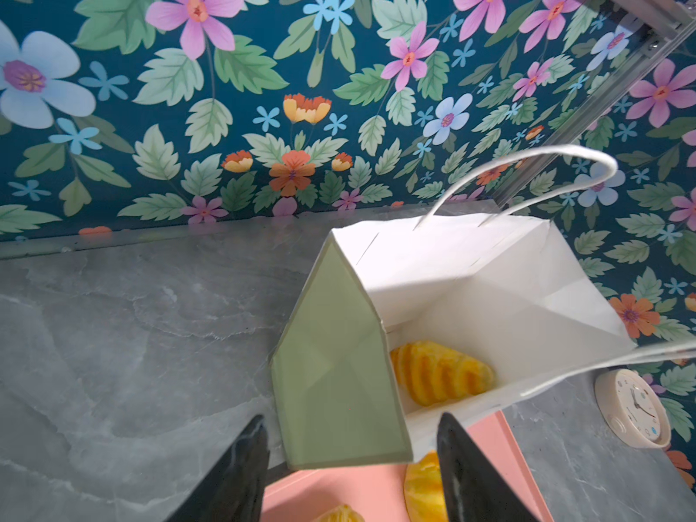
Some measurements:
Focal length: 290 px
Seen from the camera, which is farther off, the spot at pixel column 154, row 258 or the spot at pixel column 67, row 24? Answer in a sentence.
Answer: Of the spot at pixel column 154, row 258 and the spot at pixel column 67, row 24, the one farther from the camera is the spot at pixel column 154, row 258.
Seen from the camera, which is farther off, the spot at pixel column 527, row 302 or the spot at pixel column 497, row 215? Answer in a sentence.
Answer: Of the spot at pixel column 527, row 302 and the spot at pixel column 497, row 215, the one farther from the camera is the spot at pixel column 527, row 302.
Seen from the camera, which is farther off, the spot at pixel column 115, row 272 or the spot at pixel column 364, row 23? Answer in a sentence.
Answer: Of the spot at pixel column 115, row 272 and the spot at pixel column 364, row 23, the one farther from the camera is the spot at pixel column 115, row 272.
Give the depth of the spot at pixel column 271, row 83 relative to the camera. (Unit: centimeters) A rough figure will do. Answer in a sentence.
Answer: As far as I can tell, the spot at pixel column 271, row 83 is 33 centimeters from the camera.
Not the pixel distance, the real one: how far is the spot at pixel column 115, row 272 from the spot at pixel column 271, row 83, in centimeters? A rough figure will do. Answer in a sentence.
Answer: Measured point to point, the spot at pixel column 115, row 272 and the spot at pixel column 271, row 83 are 28 centimeters apart.
